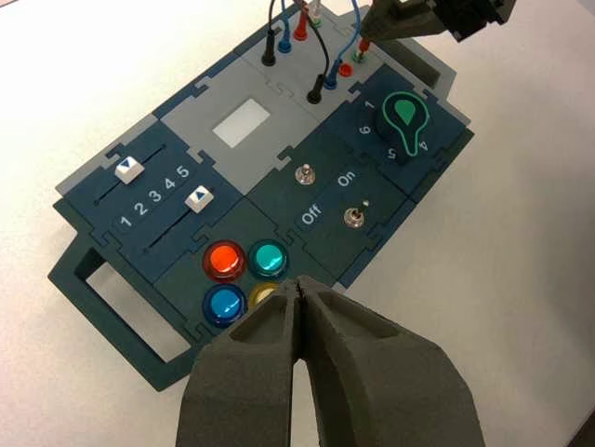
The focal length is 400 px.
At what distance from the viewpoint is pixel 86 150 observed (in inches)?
15.90

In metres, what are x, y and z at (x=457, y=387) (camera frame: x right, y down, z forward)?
(0.028, 0.029, 0.073)

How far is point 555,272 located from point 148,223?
42.7 centimetres

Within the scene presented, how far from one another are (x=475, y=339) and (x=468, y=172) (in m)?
0.187

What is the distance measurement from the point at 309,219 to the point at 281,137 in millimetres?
78

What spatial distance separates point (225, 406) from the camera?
0.069 meters

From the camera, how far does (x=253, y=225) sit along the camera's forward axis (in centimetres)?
31.8

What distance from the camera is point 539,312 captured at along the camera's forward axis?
1.434 feet

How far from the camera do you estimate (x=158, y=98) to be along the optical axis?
43.8cm

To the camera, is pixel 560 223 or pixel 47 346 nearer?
pixel 47 346

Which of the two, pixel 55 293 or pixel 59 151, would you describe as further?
pixel 59 151

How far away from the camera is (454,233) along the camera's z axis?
1.472ft

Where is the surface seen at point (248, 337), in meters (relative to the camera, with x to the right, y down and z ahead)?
(-0.011, 0.026, 0.090)

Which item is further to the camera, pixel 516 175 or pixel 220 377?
pixel 516 175

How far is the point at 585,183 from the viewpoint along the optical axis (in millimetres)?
502

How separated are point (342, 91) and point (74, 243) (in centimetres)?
26.3

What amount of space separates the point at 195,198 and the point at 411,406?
10.01 inches

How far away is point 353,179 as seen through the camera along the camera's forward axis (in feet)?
1.144

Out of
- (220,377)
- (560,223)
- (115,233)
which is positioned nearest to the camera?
(220,377)

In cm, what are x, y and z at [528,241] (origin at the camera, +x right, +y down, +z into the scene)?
(25.5, 2.0, 46.2)

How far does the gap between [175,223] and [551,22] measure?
60.0 cm

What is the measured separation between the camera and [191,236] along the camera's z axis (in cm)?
30.6

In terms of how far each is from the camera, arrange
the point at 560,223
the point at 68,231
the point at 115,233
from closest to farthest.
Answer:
the point at 115,233
the point at 68,231
the point at 560,223
